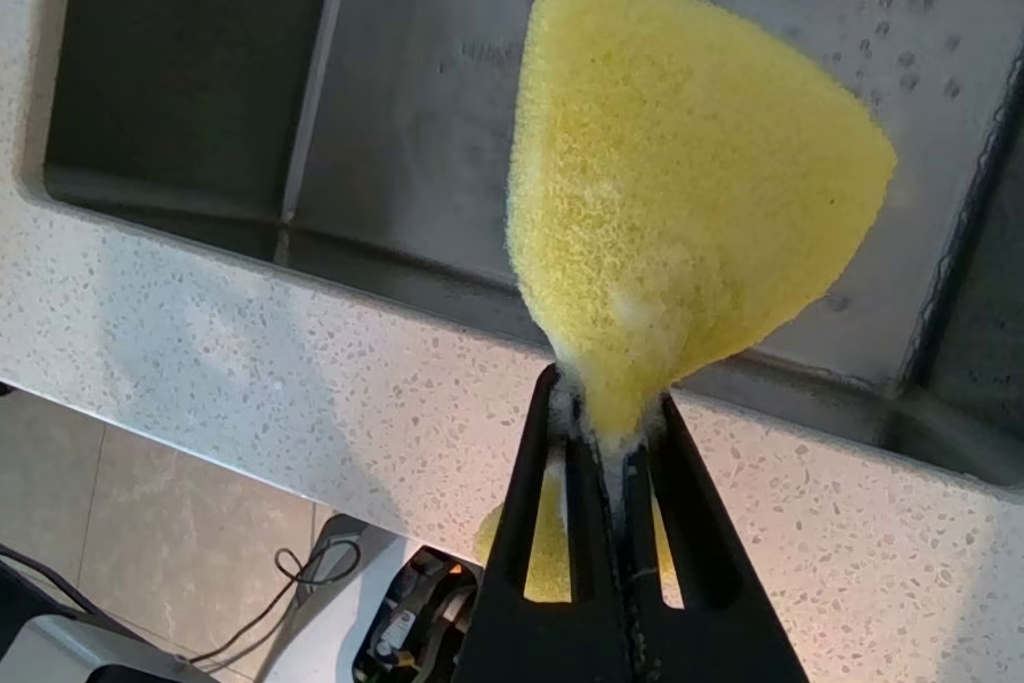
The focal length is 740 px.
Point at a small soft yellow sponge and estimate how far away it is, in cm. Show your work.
Location: (706, 161)
Edge pixels: (516, 271), (801, 56)
Span in pixels = √((801 − 516)² + (271 − 56)²) = 357 px
True span ≈ 4.8 cm
Distance = focal length × true span ÷ span in pixels = 740 × 4.8 ÷ 357 = 9.9 cm
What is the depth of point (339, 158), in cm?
56.7
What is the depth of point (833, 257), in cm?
10.4
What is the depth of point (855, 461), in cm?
29.3
